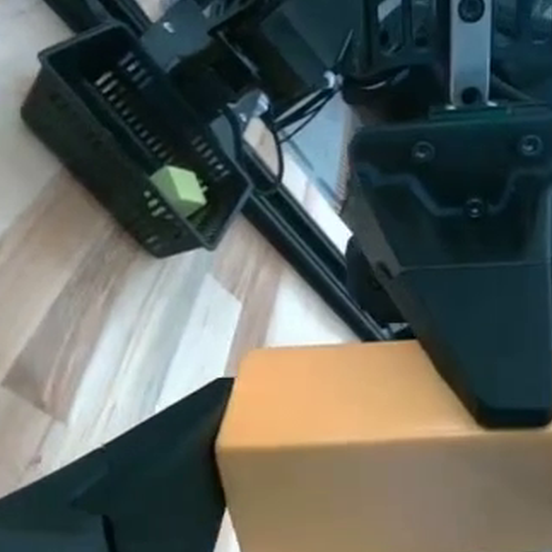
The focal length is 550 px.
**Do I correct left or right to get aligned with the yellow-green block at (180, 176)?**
left

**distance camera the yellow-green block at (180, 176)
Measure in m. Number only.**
0.418

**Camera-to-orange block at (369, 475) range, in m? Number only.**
0.089

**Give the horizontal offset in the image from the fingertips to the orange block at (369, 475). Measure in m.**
left 0.006

